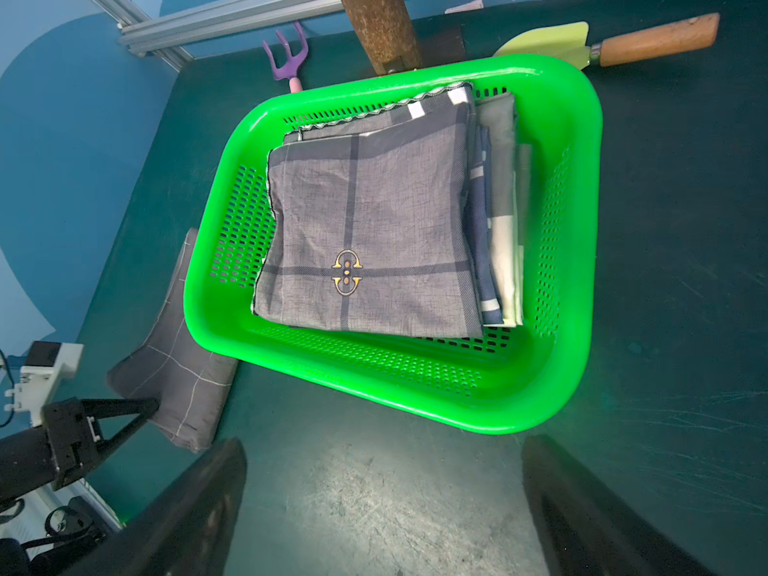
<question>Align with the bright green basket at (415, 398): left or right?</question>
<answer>right</answer>
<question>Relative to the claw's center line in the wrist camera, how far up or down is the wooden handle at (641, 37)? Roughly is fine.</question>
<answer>6 inches up</answer>
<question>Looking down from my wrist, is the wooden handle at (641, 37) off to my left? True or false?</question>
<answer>false</answer>
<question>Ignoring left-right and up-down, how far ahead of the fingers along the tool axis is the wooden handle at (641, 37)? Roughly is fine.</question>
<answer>~12 inches</answer>
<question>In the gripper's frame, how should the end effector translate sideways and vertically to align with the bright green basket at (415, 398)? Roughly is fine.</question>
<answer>1 inch right and 3 inches down</answer>
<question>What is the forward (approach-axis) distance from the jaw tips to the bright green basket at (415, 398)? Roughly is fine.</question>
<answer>~4 inches</answer>
